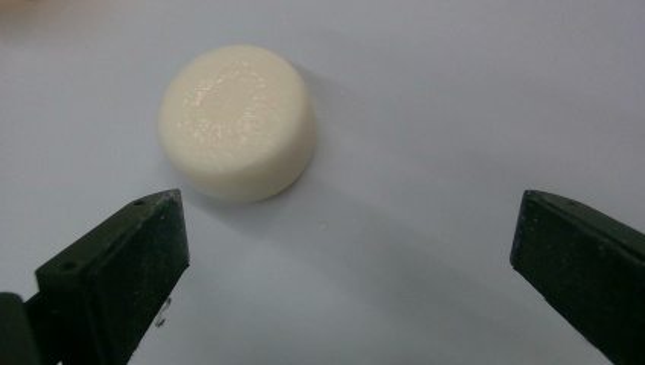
Query: How far is the cream disc at (238, 123) from where the picture was taken (metres)?
Result: 0.128 m.
Query: Please determine how far apart the cream disc at (238, 123) and the spot at (502, 87) are. Use metres.
Result: 0.126 m.
Query: depth from camera for the spot at (283, 93)
Use metres.
Result: 0.132 m.
Query: Hey, which is nearer the camera, the spot at (594, 73) or the spot at (114, 96)?
Result: The spot at (594, 73).
Query: How much distance separates the camera from the spot at (350, 116) (metres)?
Result: 0.162 m.
